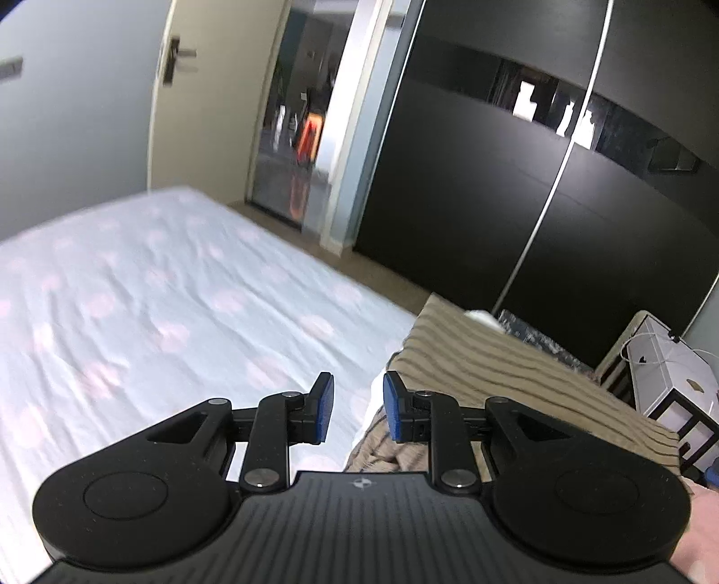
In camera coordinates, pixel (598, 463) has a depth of five centimetres.
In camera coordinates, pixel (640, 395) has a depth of sixty-eight centimetres.
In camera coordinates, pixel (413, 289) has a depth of one hundred seventy-one centimetres.
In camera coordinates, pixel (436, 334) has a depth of twenty-one centimetres.
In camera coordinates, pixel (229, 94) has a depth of one hundred forty-nine centimetres.
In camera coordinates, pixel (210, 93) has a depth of one hundred thirty-eight centimetres.
